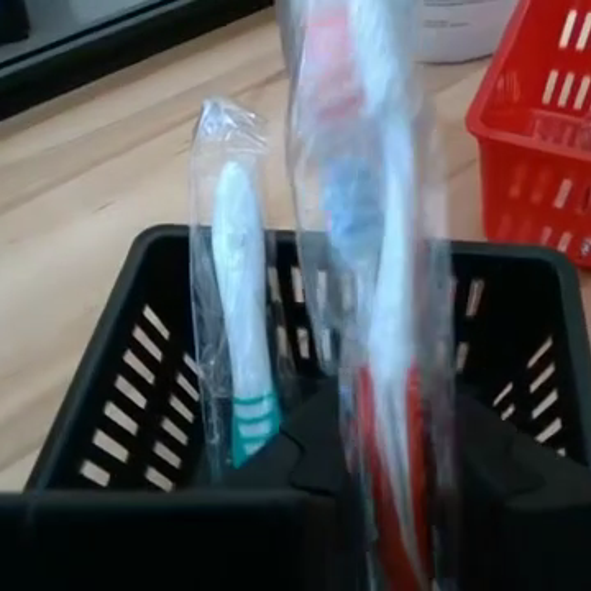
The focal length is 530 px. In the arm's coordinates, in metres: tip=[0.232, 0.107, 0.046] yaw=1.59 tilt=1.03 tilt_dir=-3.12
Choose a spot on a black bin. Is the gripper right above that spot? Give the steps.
Black bin: at (125, 437)
Going straight down, the gripper lands at: (372, 489)
Error right in the image: about -0.063 m
Error up in the image: about 0.002 m
Image right, in the arm's axes = (cos(yaw), sin(yaw)) = (cos(1.59), sin(1.59)) = (-0.019, 1.000)
Image up, in the arm's axes = (-sin(yaw), cos(yaw)) = (-1.000, -0.019)
Move = error right * image right + error up * image up = -0.063 * (-0.019, 1.000) + 0.002 * (-1.000, -0.019) = (-0.001, -0.063) m
Goal = tip + move = (0.232, 0.107) + (-0.001, -0.063) = (0.231, 0.044) m
Length of the move = sqrt((-0.001)^2 + (-0.063)^2) = 0.063 m
Lined up (within 0.02 m)? 0.063 >= 0.02, so no
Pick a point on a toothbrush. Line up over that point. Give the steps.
Toothbrush: at (238, 245)
Going straight down, the gripper lands at: (372, 489)
Error right in the image: about -0.033 m
Error up in the image: about 0.034 m
Image right, in the arm's axes = (cos(yaw), sin(yaw)) = (cos(1.59), sin(1.59)) = (-0.019, 1.000)
Image up, in the arm's axes = (-sin(yaw), cos(yaw)) = (-1.000, -0.019)
Move = error right * image right + error up * image up = -0.033 * (-0.019, 1.000) + 0.034 * (-1.000, -0.019) = (-0.033, -0.034) m
Goal = tip + move = (0.232, 0.107) + (-0.033, -0.034) = (0.199, 0.073) m
Length of the move = sqrt((-0.033)^2 + (-0.034)^2) = 0.047 m
Already lined up (within 0.02 m)? 0.047 >= 0.02, so no
